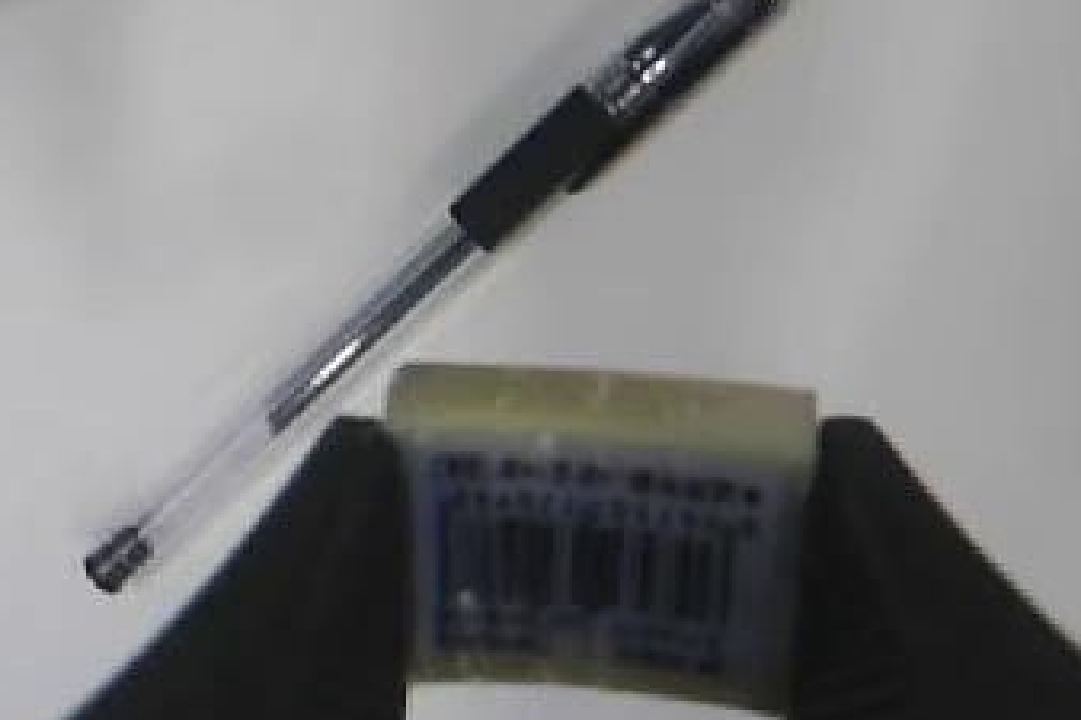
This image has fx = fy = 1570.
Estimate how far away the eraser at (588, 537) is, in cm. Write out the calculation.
Physical size ≈ 2.3 cm
Opposite edges: (573, 686), (605, 371)
Apparent size = sqrt((605 - 573)^2 + (686 - 371)^2) = 317 px
Depth = focal length * physical size / apparent size = 1570 * 2.3 / 317 = 11.4 cm
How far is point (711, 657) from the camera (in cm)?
11.2
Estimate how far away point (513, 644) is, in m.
0.11
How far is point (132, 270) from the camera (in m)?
0.27
